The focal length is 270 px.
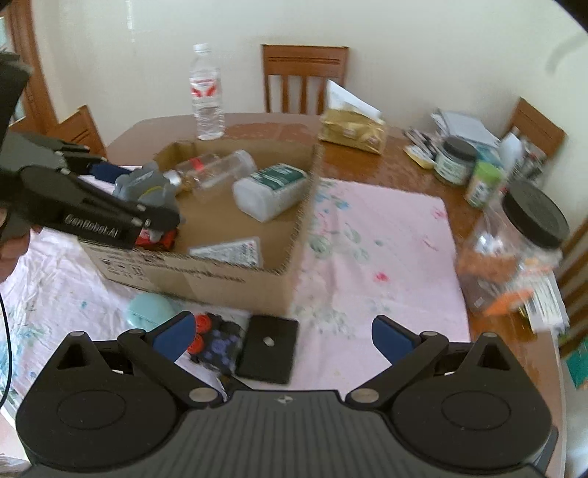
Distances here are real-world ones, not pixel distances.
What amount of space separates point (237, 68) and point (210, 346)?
131.4 cm

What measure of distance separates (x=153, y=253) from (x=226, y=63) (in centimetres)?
125.7

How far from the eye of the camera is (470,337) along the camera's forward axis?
0.805 ft

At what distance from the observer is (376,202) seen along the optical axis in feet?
1.299

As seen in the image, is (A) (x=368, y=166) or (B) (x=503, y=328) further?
(A) (x=368, y=166)

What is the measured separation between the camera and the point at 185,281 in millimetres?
255

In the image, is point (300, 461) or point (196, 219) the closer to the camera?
point (300, 461)

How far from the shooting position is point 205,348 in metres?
0.227

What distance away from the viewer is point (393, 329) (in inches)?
4.33

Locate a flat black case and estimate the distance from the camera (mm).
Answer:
(268, 349), 245 mm

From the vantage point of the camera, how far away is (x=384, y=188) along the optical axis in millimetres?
419

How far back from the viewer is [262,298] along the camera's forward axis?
0.246 m

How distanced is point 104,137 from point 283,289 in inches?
77.06

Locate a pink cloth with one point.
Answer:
(386,235)

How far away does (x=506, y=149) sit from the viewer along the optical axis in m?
0.871

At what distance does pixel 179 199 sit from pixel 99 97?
5.298 ft

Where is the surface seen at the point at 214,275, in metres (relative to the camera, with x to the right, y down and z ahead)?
(-0.061, 0.020, 0.234)

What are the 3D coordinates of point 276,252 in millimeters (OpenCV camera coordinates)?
(-9, 0, 311)

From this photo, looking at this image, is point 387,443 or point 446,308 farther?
point 446,308
